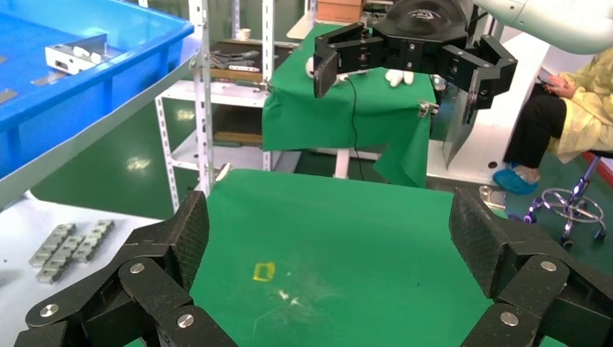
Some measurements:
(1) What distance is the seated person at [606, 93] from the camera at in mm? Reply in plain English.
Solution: Approximately 1579 mm.
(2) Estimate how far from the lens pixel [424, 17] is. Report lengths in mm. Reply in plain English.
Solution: Close to 324 mm.
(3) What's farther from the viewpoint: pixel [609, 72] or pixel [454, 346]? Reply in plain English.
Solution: Pixel [609, 72] lies farther out.
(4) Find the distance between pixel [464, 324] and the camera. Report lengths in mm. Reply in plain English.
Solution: 484 mm or so.
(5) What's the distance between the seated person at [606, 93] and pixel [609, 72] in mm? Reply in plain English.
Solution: Just about 85 mm.
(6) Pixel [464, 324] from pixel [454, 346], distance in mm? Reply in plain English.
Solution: Just about 39 mm.
